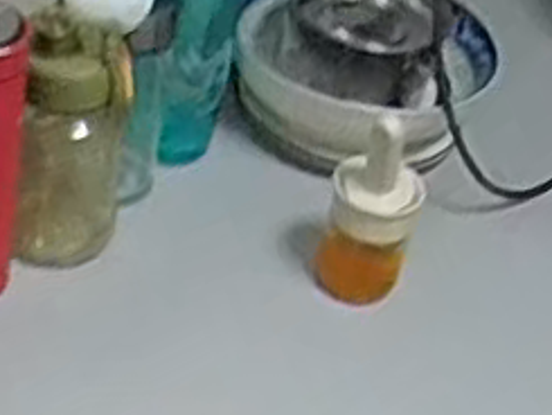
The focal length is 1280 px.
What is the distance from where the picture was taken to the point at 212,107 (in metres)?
1.04

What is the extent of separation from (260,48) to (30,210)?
0.28 m

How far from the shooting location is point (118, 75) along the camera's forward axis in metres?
0.86

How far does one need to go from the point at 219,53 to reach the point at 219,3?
0.04m

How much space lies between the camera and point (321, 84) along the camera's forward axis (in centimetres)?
106.1

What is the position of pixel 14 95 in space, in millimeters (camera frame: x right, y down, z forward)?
(-164, -70, 792)

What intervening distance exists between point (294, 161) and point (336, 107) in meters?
0.09

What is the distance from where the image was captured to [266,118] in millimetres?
1082

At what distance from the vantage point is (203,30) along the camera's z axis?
0.98 metres

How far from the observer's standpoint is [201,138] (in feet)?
3.46

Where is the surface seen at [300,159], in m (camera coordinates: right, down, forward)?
(0.020, -0.041, 1.074)

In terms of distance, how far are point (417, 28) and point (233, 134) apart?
175 mm

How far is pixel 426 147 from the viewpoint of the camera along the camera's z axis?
1.04 metres

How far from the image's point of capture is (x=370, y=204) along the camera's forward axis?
0.92 meters

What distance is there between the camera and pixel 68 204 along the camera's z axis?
96.1 cm

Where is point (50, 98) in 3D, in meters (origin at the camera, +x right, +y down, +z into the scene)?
(-0.151, -0.073, 0.848)

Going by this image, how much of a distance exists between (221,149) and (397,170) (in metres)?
0.21

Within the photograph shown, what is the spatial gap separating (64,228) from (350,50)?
11.07 inches
